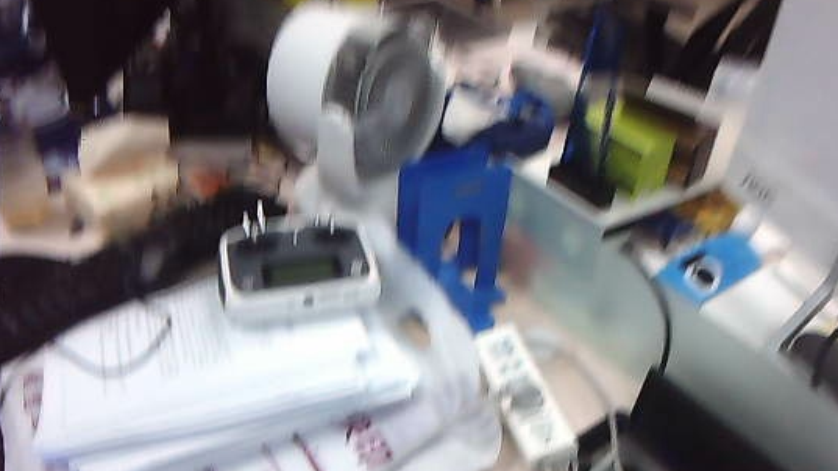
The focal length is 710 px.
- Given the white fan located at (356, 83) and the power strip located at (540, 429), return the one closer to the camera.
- the power strip
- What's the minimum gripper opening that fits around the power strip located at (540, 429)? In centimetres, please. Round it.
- 6 centimetres
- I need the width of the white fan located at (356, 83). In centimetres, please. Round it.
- 24 centimetres
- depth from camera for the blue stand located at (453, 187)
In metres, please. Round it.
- 0.86 metres
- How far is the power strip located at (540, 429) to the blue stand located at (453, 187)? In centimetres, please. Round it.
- 31 centimetres
